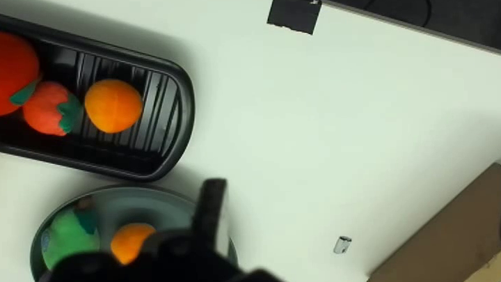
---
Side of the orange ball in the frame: left.
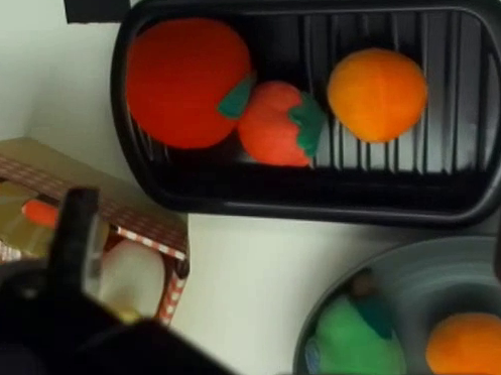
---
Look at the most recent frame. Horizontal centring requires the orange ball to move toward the left.
